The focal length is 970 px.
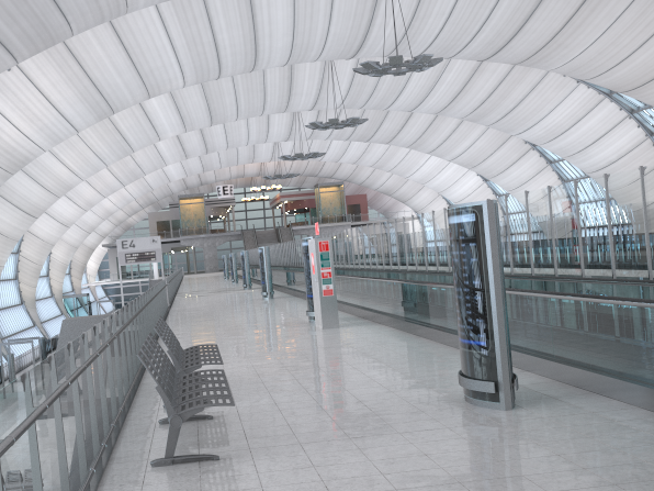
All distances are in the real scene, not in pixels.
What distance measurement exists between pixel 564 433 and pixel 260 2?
39.9 metres

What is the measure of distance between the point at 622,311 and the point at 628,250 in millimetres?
3448

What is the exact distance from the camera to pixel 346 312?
78.0ft

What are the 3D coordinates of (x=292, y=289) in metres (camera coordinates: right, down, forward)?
(-1.32, 1.67, 36.84)

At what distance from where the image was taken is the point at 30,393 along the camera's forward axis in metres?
5.03

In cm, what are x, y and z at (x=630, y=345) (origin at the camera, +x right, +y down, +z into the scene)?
(266, 88, 873)

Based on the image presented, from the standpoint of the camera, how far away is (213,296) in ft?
139

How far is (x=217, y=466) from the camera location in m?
7.37

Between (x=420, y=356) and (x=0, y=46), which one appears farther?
(x=0, y=46)

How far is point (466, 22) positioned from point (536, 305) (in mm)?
40247

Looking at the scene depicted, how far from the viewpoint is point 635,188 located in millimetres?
11720

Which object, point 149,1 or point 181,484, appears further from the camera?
point 149,1

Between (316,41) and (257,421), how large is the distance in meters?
42.0

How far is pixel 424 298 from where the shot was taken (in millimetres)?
16164

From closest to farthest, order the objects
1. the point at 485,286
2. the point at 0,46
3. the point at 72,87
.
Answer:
1. the point at 485,286
2. the point at 0,46
3. the point at 72,87

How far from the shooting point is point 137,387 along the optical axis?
40.9 ft

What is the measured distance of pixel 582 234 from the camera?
1339cm

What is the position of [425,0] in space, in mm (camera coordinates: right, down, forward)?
(4686, -11735, 47148)

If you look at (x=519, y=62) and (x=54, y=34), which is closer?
(x=54, y=34)

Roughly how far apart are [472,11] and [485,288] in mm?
41568

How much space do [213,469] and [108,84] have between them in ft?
138

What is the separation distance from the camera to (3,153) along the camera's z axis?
154 feet

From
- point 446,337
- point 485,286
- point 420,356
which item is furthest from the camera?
point 446,337
